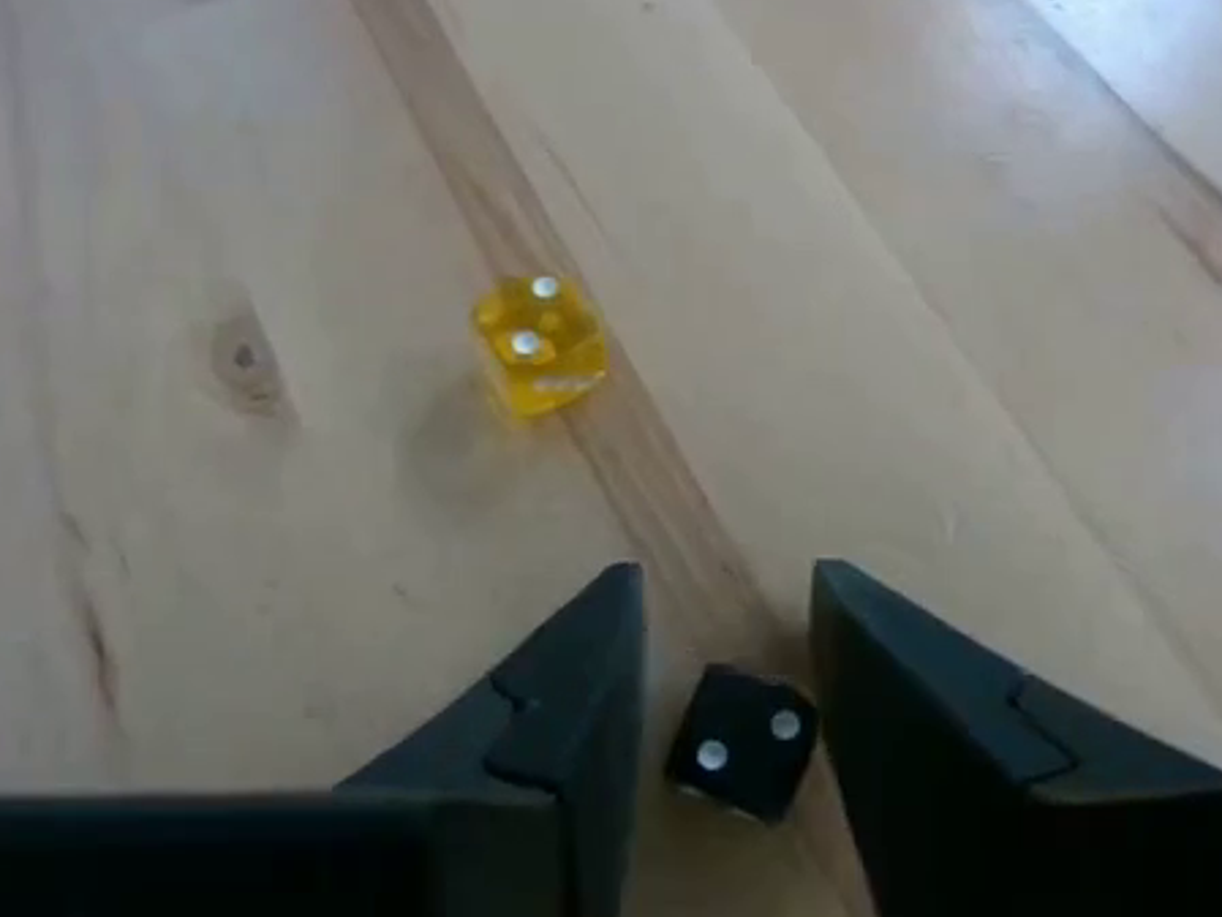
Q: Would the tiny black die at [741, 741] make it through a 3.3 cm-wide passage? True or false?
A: True
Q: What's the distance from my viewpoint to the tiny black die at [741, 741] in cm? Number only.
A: 9.6
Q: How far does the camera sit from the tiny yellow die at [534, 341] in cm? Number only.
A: 11.3
